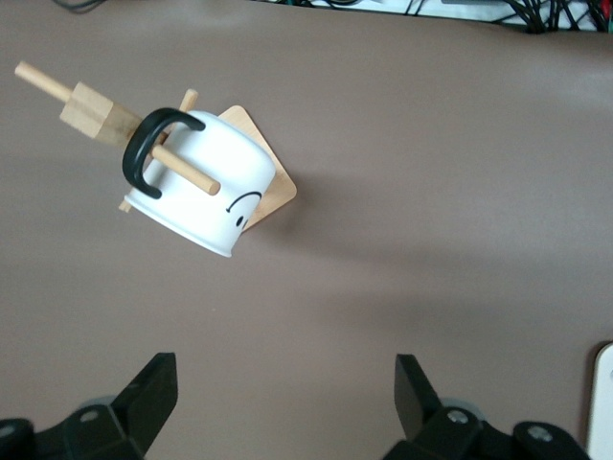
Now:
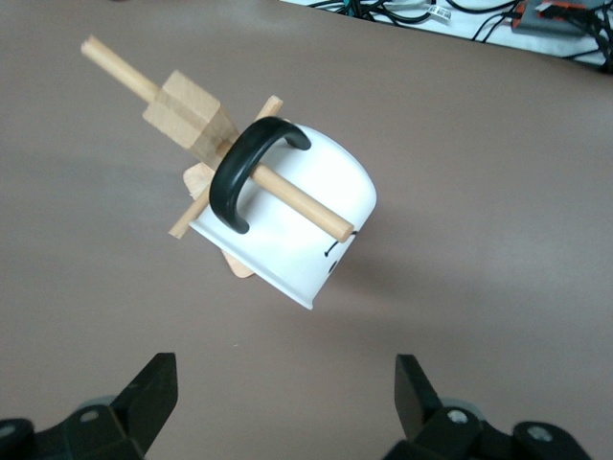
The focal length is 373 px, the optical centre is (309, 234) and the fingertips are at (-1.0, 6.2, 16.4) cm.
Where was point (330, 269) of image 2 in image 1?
[237, 223]
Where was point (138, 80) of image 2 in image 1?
[59, 90]
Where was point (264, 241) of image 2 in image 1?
[175, 204]
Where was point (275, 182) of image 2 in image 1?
[166, 157]
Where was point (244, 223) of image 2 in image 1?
[156, 190]
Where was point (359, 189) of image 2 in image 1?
[251, 158]
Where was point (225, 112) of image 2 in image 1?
[123, 108]
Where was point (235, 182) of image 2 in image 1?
[137, 159]
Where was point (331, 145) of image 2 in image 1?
[222, 125]
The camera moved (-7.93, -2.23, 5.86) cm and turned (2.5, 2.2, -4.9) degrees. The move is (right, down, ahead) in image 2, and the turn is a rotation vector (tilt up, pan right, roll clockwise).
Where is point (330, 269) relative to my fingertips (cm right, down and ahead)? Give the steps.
Same point in image 1: (237, 223)
Lens distortion: small
Without the rotation = (237, 223) rotated by (-2.5, -2.2, 4.9) degrees = (223, 232)
Disparity in x = 223 - 330 = -107 px
Pixels from centre = 223 - 309 = -86 px
Depth = (focal length * move right - pixels from centre * move ahead) / disparity = (373 * (-7.93) - (-86) * 5.86) / (-107) = (-2957.89 - (-503.96)) / (-107) = -2453.93 / (-107) = 22.9 cm
Right of the camera = (x - centre x) * depth / focal length = (330 - 309) * 22.9 / 373 = 1.3 cm
Down from the camera = (y - centre y) * depth / focal length = (269 - 234) * 22.9 / 373 = 2.1 cm
From the fingertips = (right, down, depth) - fingertips = (1.3, 2.1, 22.9) - (-1.0, 6.2, 16.4) = (2.3, -4.1, 6.5) cm
Is that point where the fingertips would close? no
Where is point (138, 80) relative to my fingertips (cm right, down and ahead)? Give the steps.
Same point in image 1: (59, 90)
Lens distortion: small
Without the rotation = (59, 90) rotated by (-2.5, -2.2, 4.9) degrees = (55, 83)
Disparity in x = 55 - 138 = -83 px
Pixels from centre = 55 - 309 = -254 px
Depth = (focal length * move right - pixels from centre * move ahead) / disparity = (373 * (-7.93) - (-254) * 5.86) / (-83) = (-2957.89 - (-1488.44)) / (-83) = -1469.45 / (-83) = 17.7 cm
Right of the camera = (x - centre x) * depth / focal length = (138 - 309) * 17.7 / 373 = -8.1 cm
Down from the camera = (y - centre y) * depth / focal length = (80 - 234) * 17.7 / 373 = -7.3 cm
From the fingertips = (right, down, depth) - fingertips = (-8.1, -7.3, 17.7) - (-1.0, 6.2, 16.4) = (-7.1, -13.5, 1.3) cm
Is that point where the fingertips would close? no
